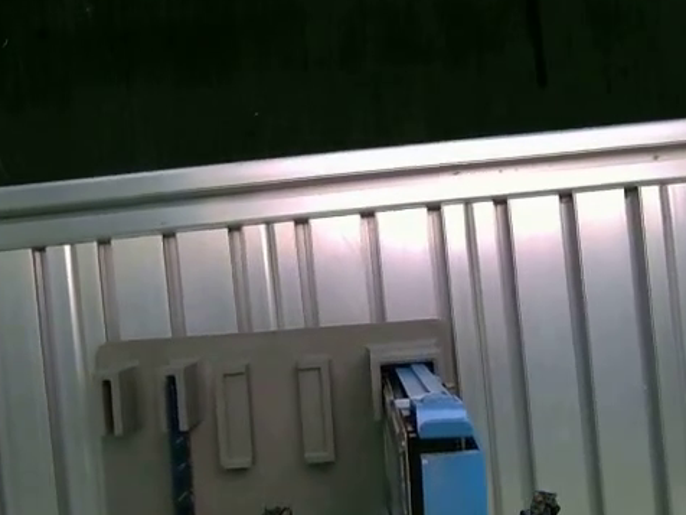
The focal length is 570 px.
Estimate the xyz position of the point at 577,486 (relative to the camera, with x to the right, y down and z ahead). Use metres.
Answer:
(0.140, 0.137, 0.326)

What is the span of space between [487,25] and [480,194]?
93.2 cm

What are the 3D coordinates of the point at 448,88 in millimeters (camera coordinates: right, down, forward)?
(210, -333, 1136)

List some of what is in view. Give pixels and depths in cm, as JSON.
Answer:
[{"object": "disk", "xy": [435, 468], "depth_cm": 17.6}]

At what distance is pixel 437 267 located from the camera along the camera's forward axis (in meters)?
0.337

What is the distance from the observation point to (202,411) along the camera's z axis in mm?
325

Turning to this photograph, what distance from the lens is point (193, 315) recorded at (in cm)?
34.0

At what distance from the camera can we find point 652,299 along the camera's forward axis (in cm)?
33.0

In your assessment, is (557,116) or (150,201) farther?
(557,116)

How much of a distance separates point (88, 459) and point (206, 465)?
7.2cm

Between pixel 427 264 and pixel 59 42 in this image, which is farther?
pixel 59 42

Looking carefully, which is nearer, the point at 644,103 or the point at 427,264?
the point at 427,264

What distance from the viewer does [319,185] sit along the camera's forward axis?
1.120ft

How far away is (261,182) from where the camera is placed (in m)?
0.343

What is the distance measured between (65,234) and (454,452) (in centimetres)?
27.2

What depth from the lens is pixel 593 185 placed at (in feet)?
1.098

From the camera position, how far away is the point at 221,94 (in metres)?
1.155

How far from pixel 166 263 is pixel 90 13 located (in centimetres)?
104.2
